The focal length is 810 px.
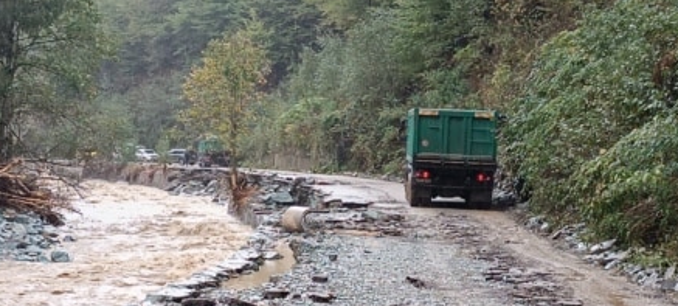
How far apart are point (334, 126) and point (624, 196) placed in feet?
87.6

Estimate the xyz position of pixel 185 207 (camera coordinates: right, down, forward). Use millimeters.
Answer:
(-5110, 1805, 26624)

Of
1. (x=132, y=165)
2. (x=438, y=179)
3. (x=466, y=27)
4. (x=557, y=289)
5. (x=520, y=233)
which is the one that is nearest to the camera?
(x=557, y=289)

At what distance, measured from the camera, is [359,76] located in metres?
35.5

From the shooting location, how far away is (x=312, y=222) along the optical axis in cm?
1632

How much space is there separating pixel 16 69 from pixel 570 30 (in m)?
15.6

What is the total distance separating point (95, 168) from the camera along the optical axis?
133 feet

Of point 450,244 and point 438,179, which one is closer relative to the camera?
point 450,244

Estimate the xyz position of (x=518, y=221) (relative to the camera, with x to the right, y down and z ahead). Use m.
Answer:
(3.60, 1.37, 16.39)

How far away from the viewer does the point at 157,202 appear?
28.8 metres

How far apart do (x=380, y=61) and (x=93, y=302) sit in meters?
25.9

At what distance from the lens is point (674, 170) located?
10806 mm

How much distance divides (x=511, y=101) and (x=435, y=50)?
36.6 feet

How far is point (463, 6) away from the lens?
3082cm

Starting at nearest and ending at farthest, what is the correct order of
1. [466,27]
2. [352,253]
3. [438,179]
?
[352,253], [438,179], [466,27]

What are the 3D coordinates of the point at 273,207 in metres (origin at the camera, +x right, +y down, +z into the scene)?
(-1.78, 1.48, 21.95)

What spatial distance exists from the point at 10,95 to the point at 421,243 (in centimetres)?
1455

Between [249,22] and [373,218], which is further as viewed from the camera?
[249,22]

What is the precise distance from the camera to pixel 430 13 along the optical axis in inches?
1271

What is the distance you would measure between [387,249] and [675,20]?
580 centimetres

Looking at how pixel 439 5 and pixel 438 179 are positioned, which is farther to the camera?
pixel 439 5

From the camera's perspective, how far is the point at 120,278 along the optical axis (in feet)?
38.9

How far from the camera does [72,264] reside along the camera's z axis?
13.4 m
